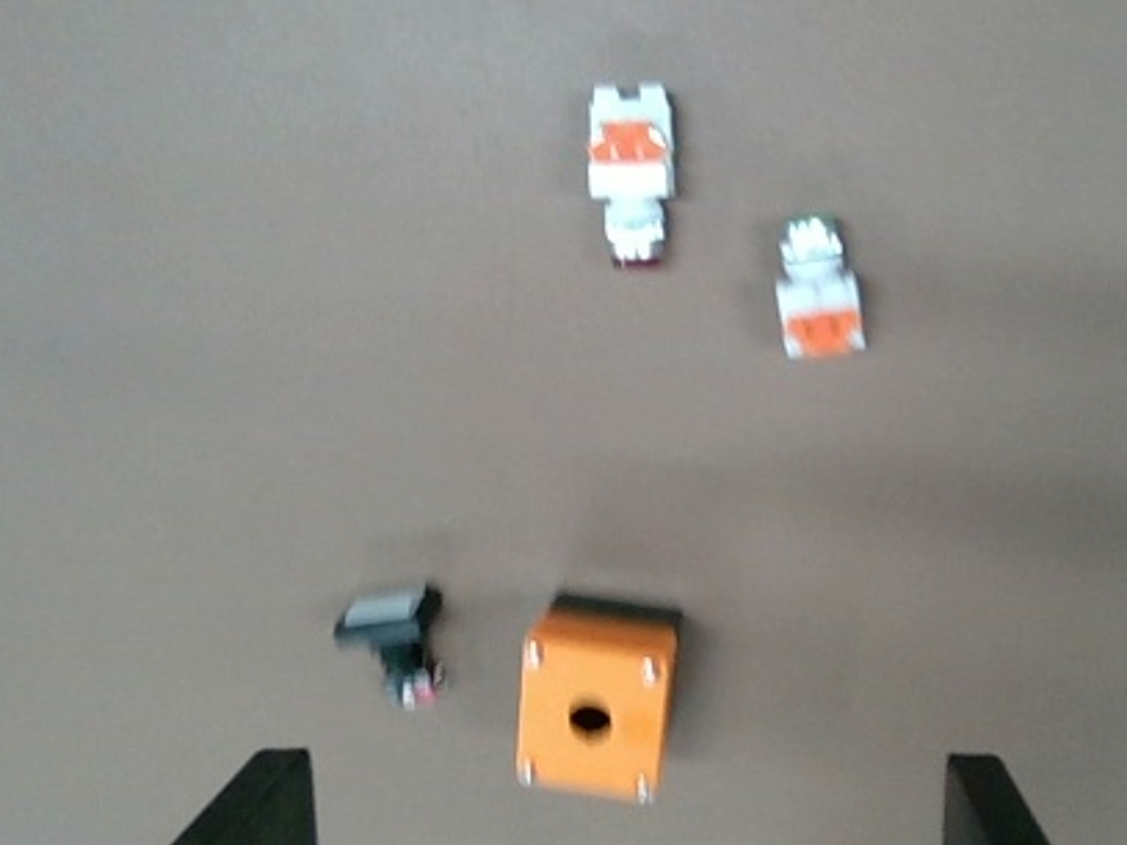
> After rotating the image 360 degrees, is the red button located at (631,172) on the left or right of the black cap located at (390,633)?
right
> Suppose a tracker confused the two and placed the red button located at (631,172) at the black cap located at (390,633)'s location. In the image, is its error toward the right or left?
left
